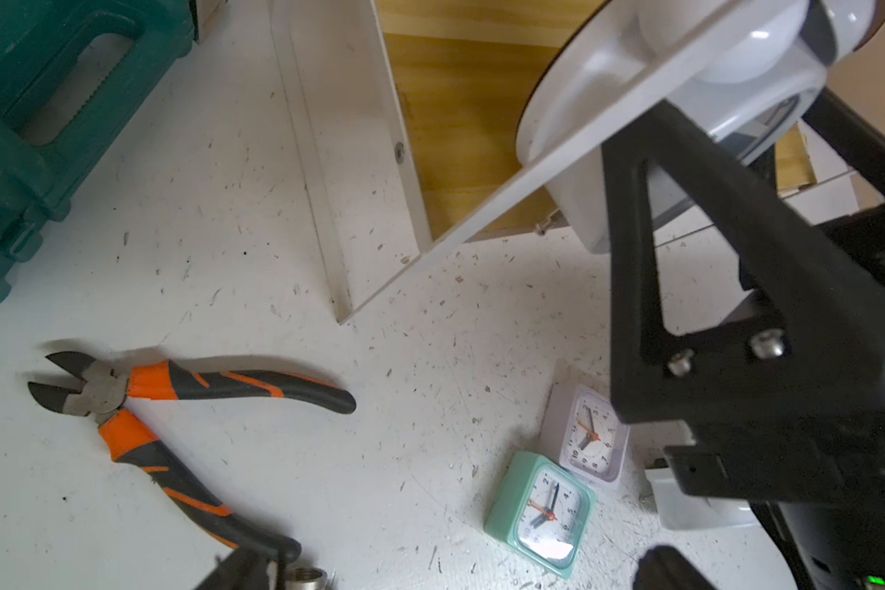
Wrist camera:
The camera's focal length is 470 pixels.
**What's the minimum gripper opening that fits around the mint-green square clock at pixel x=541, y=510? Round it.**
approximately 6 centimeters

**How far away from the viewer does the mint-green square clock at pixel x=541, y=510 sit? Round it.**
approximately 32 centimeters

